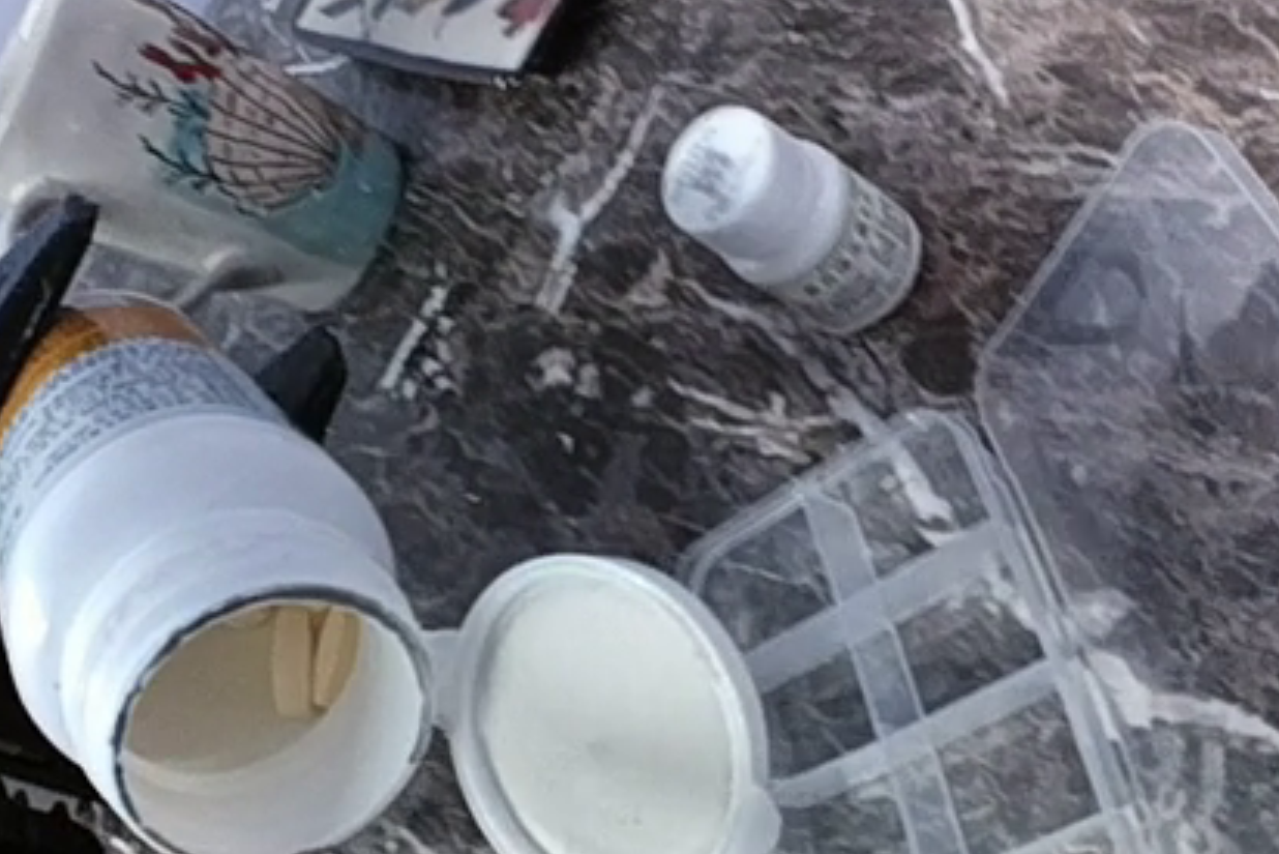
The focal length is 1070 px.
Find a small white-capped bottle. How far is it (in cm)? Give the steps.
Pixel: (802, 228)
Opposite edges: (746, 280), (837, 158)
Span in the image = √((837 - 746)² + (280 - 158)²) = 152 px
Real span ≈ 2.8 cm
Depth = focal length × real span / span in the image = 1070 × 2.8 / 152 = 19.7 cm
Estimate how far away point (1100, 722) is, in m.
0.15
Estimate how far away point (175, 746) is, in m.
0.10
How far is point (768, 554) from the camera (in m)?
0.21
